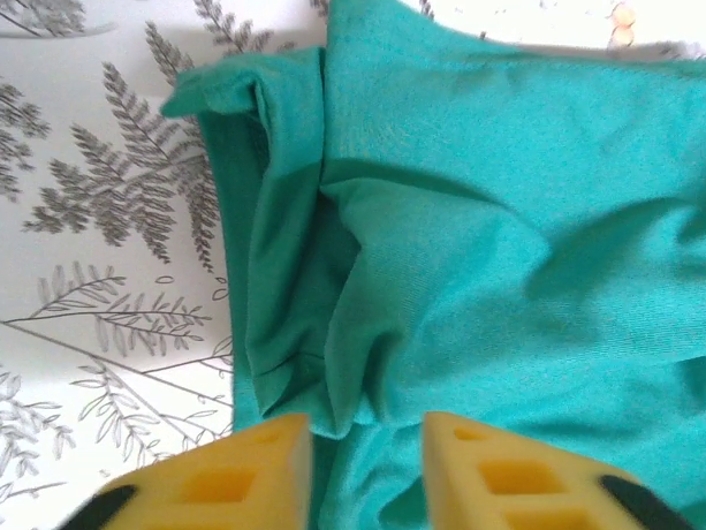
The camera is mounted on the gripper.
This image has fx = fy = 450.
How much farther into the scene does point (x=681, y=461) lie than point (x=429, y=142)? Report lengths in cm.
2.8
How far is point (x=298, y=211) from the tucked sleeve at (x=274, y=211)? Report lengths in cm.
0.7
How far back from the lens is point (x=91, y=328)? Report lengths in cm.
13.2
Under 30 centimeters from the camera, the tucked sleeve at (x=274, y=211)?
yes
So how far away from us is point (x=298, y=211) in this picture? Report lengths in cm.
13.0
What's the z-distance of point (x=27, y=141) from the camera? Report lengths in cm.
13.1
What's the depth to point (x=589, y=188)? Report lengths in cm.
14.5
